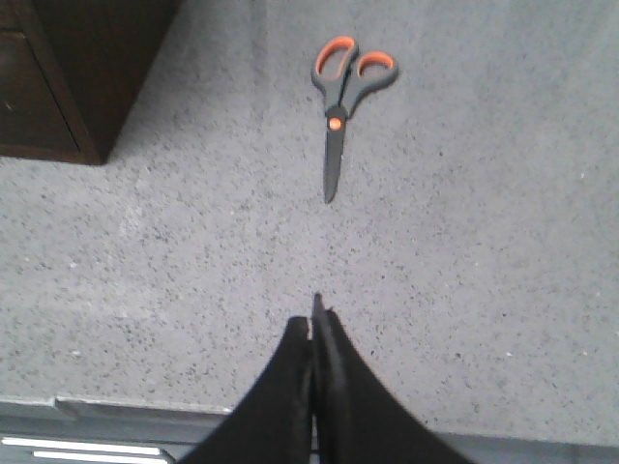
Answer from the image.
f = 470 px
In the wrist view, how should the gripper be shifted to sit in line with the drawer located at (33, 123)? No need to be exact.
Left 19 cm and up 2 cm.
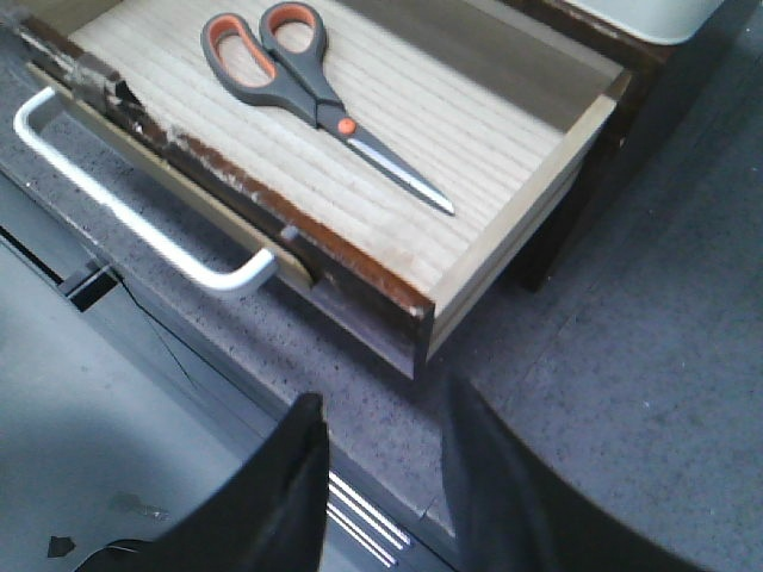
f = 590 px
In the wrist view, how should the gripper be shifted to sit in line with the white handle? No need to be exact.
Left 18 cm and up 4 cm.
